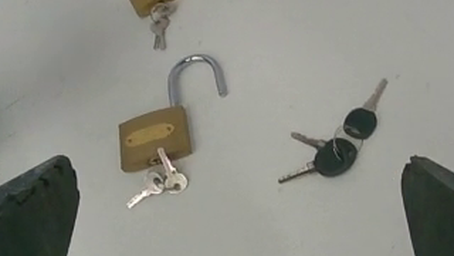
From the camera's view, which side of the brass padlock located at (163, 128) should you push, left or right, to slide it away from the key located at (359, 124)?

Right.

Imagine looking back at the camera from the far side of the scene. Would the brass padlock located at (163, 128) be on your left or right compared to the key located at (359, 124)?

Right.

